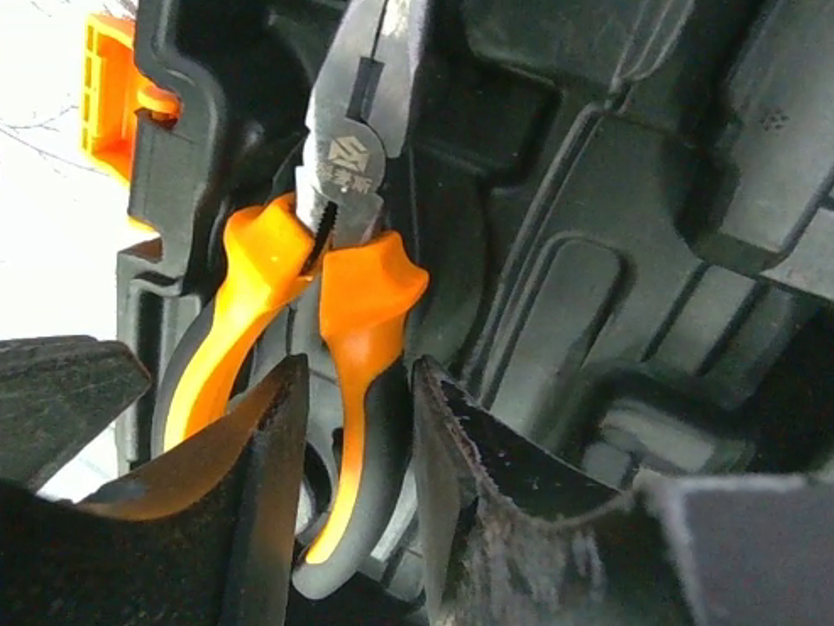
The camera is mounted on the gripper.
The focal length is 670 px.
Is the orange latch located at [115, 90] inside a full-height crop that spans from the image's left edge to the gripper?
Yes
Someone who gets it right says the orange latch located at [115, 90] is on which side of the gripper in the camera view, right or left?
Left
